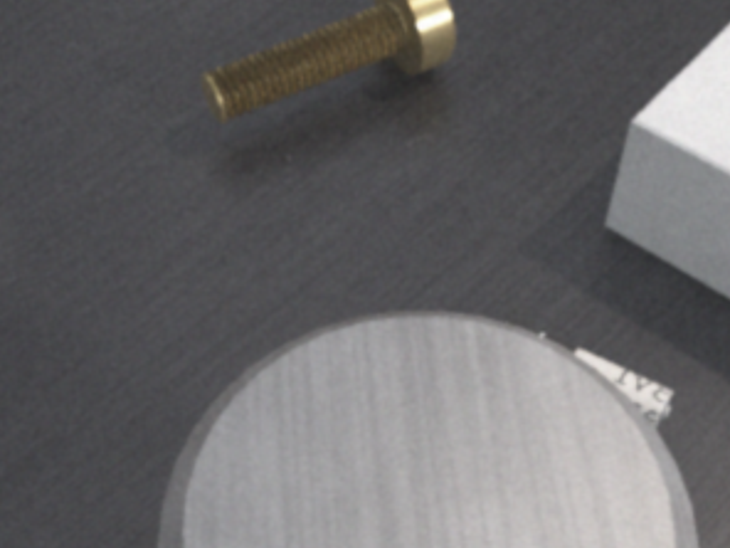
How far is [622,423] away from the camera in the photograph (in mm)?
162

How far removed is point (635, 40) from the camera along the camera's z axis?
1.228ft

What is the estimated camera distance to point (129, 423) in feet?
0.952

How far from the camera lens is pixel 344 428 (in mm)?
162

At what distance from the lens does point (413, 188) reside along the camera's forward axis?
338 mm

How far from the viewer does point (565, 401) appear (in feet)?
0.539

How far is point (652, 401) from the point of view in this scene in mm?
280
